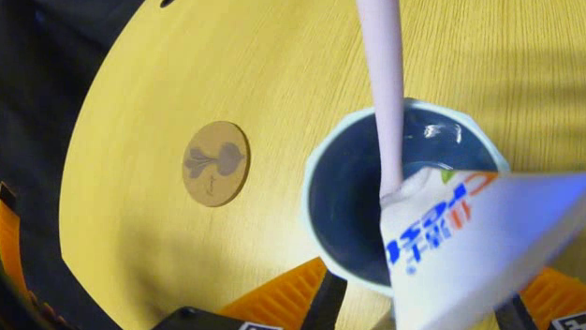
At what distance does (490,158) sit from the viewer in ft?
0.290

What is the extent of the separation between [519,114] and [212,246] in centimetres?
28.4

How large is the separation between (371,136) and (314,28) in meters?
0.200

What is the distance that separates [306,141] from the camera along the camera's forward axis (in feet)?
0.791

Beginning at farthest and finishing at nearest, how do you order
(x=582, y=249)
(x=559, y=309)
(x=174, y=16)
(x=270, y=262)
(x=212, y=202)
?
(x=174, y=16) → (x=212, y=202) → (x=270, y=262) → (x=582, y=249) → (x=559, y=309)

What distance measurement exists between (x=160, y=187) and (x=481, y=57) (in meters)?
0.348

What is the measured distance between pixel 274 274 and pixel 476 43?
268 millimetres

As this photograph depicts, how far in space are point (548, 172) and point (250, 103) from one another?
0.257m

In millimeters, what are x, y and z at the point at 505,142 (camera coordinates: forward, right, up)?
(163, 141, 15)

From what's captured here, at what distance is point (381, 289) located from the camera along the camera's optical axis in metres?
0.098

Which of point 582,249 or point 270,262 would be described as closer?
point 582,249

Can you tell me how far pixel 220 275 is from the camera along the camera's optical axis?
25.8cm

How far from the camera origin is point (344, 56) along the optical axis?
244 mm

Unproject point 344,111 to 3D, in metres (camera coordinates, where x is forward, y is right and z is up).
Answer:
(0.231, 0.040, 0.048)

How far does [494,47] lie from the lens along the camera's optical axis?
17.8 centimetres

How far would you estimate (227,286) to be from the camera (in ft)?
0.829

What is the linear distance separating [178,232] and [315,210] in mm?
227

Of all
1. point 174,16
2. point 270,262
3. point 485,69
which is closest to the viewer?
point 485,69

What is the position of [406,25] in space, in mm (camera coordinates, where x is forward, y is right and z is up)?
(222, 92, 138)

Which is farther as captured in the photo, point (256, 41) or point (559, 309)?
point (256, 41)

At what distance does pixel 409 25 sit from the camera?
22.1 centimetres

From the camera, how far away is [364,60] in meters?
0.234

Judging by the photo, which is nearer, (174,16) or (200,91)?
(200,91)
